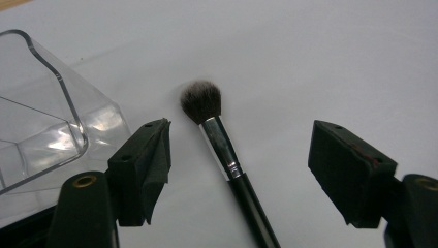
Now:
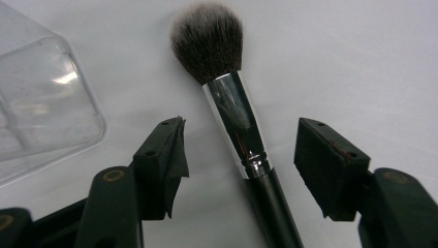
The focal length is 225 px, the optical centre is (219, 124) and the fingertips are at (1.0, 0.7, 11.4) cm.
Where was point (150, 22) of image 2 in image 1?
[167, 91]
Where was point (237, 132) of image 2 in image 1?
[221, 150]
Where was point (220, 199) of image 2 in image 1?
[208, 199]
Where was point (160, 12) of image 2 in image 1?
[173, 85]
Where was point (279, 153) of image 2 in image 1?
[250, 165]
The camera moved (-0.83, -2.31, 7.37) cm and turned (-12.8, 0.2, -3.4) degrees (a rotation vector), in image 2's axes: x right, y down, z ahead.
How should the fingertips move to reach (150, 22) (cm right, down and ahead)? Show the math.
Same point in image 1: (167, 91)
Lens distortion: small
Corrected for the turn = (167, 91) rotated by (12.8, -0.2, 3.4) degrees = (167, 34)
Disparity in x = 167 − 150 = 17 px
Pixels from centre = 167 − 219 = -52 px
Depth = (focal length × move right − pixels from centre × move ahead) / disparity = (225 × (-0.83) − (-52) × 7.37) / 17 = (-186.75 − (-383.24)) / 17 = 196.49 / 17 = 11.6 cm
Right of the camera = (x − centre x) × depth / focal length = (150 − 219) × 11.6 / 225 = -3.6 cm
Down from the camera = (y − centre y) × depth / focal length = (22 − 124) × 11.6 / 225 = -5.3 cm
From the fingertips = (right, down, depth) − fingertips = (-3.6, -5.3, 11.6) − (1.0, 0.7, 11.4) = (-4.6, -6.0, 0.2) cm
Would closing now pinch that exact spot? no
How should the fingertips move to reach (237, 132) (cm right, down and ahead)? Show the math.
Same point in image 1: (221, 150)
Lens distortion: small
Corrected for the turn = (221, 150) rotated by (12.8, -0.2, 3.4) degrees = (220, 100)
Disparity in y = 100 − 132 = -32 px
Pixels from centre = 100 − 124 = -24 px
Depth = (focal length × move down − pixels from centre × move ahead) / disparity = (225 × (-2.31) − (-24) × 7.37) / (-32) = (-519.75 − (-176.88)) / (-32) = -342.87 / (-32) = 10.7 cm
Right of the camera = (x − centre x) × depth / focal length = (237 − 219) × 10.7 / 225 = 0.9 cm
Down from the camera = (y − centre y) × depth / focal length = (132 − 124) × 10.7 / 225 = 0.4 cm
From the fingertips = (right, down, depth) − fingertips = (0.9, 0.4, 10.7) − (1.0, 0.7, 11.4) = (-0.1, -0.3, -0.7) cm
Would closing now pinch that exact spot? yes
